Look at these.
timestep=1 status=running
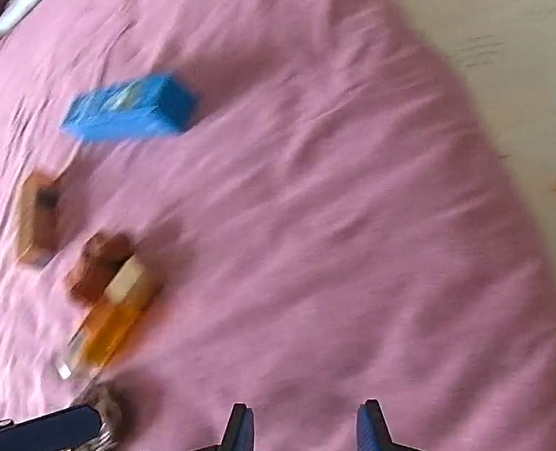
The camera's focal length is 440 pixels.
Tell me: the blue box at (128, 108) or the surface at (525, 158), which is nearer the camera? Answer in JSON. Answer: {"value": "blue box at (128, 108)"}
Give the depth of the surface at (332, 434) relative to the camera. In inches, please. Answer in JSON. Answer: {"value_in": 9.4}
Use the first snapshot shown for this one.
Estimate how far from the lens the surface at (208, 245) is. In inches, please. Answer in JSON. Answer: {"value_in": 13.6}
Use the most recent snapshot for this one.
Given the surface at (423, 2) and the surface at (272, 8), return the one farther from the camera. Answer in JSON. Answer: {"value": "surface at (423, 2)"}
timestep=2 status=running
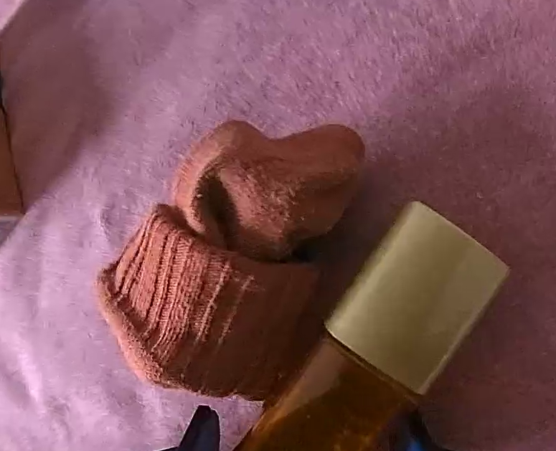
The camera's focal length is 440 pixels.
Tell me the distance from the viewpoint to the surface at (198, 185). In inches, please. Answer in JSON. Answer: {"value_in": 3.8}
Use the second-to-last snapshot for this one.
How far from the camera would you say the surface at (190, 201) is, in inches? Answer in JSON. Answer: {"value_in": 14.8}
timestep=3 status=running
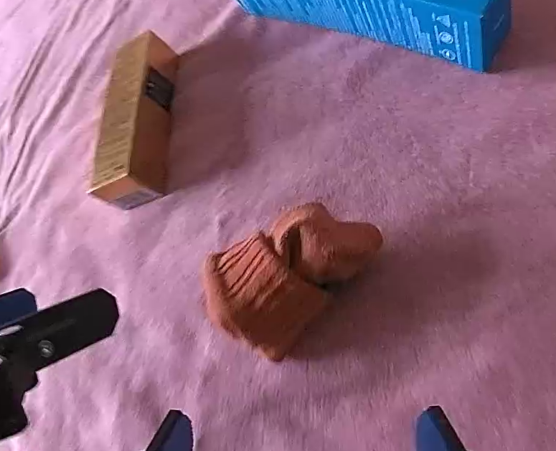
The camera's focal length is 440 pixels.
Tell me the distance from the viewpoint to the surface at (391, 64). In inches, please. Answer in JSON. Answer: {"value_in": 9.3}
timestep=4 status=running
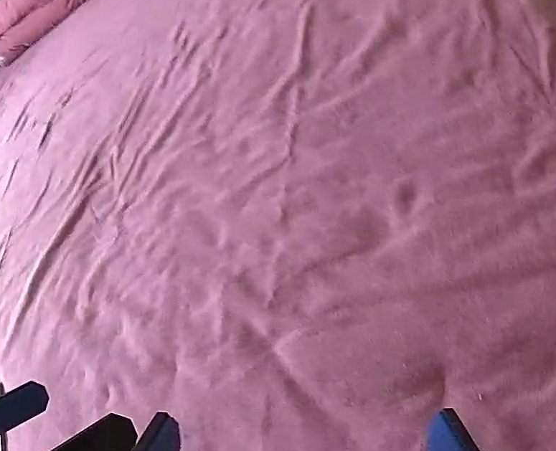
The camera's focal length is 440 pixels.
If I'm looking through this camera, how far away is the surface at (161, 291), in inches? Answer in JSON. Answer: {"value_in": 19.3}
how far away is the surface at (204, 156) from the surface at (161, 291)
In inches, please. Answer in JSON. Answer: {"value_in": 7.4}
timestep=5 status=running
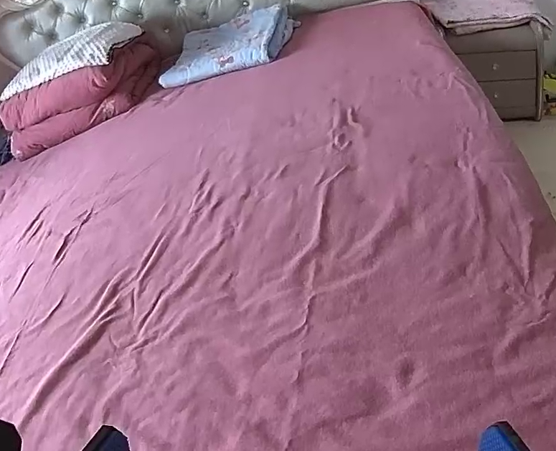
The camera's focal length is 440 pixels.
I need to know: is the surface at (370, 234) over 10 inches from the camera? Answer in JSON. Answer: {"value": true}
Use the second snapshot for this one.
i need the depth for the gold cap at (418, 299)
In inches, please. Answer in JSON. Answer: {"value_in": 3.5}
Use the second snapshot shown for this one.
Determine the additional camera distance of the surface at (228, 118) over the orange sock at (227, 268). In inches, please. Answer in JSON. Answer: {"value_in": 1.7}
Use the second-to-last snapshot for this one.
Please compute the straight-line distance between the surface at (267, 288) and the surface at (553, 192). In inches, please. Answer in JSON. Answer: {"value_in": 11.4}
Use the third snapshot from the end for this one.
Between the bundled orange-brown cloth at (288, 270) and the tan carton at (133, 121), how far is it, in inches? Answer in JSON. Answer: {"value_in": 5.9}
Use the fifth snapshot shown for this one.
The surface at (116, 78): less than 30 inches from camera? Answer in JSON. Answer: {"value": false}
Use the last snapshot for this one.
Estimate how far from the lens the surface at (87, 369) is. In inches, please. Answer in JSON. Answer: {"value_in": 24.9}
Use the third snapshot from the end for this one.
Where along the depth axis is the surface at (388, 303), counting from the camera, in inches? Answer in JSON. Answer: {"value_in": 7.6}
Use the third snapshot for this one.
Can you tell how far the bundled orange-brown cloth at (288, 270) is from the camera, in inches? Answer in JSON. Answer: {"value_in": 7.1}
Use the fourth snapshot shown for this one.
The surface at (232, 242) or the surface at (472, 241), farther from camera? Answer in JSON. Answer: {"value": "surface at (232, 242)"}
